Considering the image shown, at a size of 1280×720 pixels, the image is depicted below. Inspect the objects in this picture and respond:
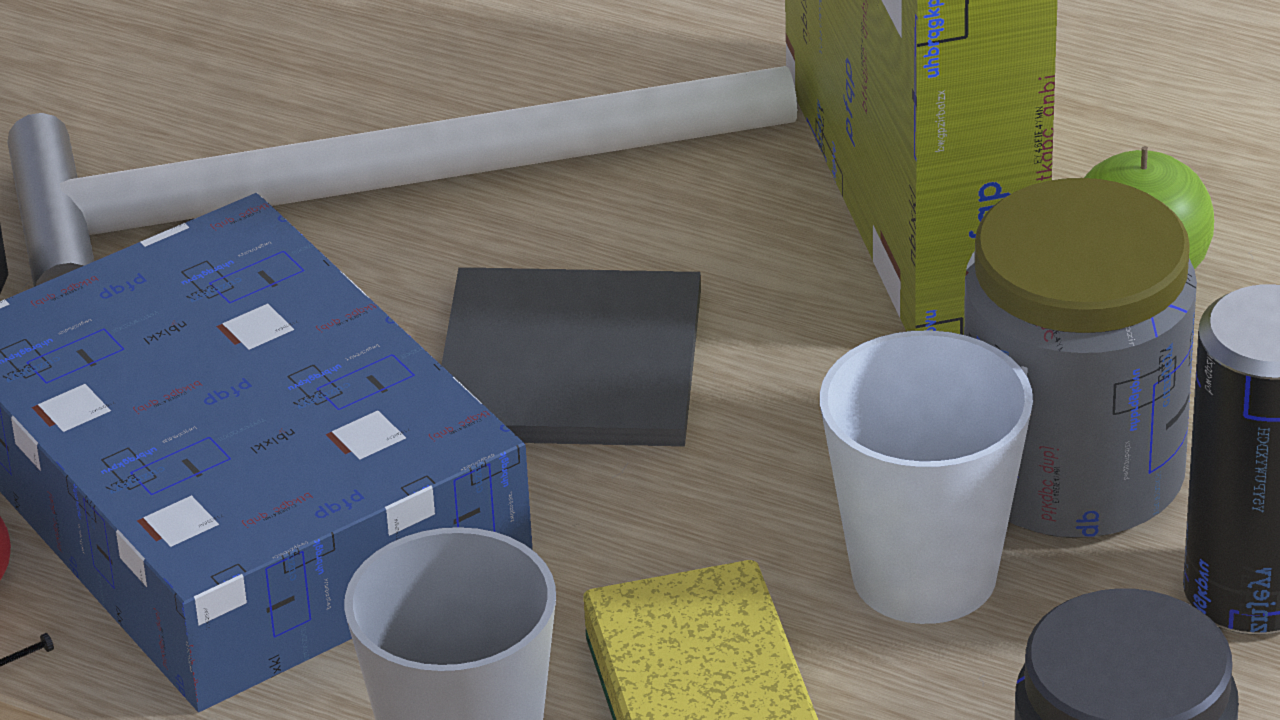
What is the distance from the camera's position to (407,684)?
151.0 centimetres

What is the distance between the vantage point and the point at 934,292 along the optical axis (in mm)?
1751

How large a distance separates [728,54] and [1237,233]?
0.257 meters

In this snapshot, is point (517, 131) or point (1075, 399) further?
point (517, 131)

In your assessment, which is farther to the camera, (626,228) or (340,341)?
(626,228)

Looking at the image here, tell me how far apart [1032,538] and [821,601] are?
9.0 cm

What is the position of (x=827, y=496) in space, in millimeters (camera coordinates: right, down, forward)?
(74, 54, 1700)

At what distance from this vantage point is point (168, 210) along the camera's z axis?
183.9cm

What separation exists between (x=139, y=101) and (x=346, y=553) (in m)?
0.378

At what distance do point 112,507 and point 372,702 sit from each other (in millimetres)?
148

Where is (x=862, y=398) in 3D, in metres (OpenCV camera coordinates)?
(0.085, 0.015, 1.638)

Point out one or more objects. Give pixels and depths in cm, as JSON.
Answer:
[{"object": "tile", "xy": [577, 352], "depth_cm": 176.1}, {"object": "hammer", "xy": [363, 158], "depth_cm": 184.9}]

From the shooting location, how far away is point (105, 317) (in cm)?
171.3

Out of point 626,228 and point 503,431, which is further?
point 626,228

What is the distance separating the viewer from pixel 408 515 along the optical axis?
1627 mm

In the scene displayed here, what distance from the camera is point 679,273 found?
179.9cm

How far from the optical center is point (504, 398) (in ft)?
5.707

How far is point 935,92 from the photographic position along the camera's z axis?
5.536ft
